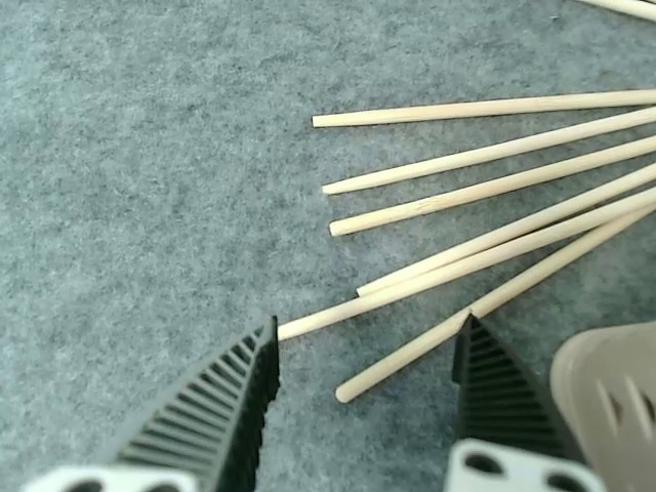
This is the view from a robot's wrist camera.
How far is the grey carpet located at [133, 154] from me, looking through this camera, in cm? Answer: 16.7 centimetres.
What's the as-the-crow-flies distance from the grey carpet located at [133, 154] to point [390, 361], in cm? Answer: It comes to 11.4 centimetres.
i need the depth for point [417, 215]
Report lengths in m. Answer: Looks like 0.159 metres.
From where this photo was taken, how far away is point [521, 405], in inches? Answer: Maybe 3.4 inches.
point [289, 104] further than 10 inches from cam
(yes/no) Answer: no
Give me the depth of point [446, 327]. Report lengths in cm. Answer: I'd say 15.1 centimetres.
